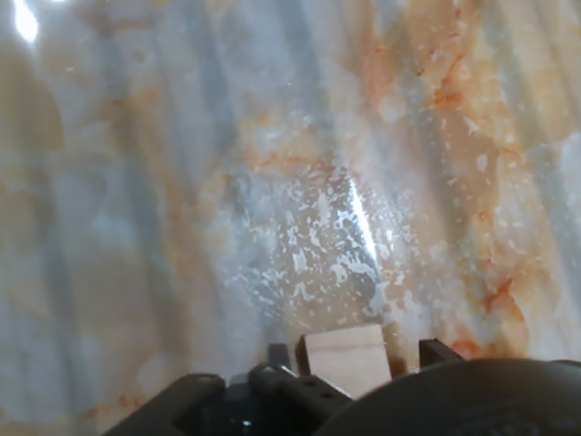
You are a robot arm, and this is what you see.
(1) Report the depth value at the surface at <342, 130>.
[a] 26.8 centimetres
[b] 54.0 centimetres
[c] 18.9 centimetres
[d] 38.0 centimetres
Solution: [a]
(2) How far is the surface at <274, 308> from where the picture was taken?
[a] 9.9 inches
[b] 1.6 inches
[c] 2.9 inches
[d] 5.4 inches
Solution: [a]
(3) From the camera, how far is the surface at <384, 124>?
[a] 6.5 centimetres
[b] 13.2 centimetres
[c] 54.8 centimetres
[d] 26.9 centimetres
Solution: [d]
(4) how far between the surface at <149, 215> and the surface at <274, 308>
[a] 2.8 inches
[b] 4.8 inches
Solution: [a]
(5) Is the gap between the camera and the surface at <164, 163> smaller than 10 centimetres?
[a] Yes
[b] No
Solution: [b]
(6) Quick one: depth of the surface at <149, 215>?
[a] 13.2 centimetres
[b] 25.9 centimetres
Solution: [b]
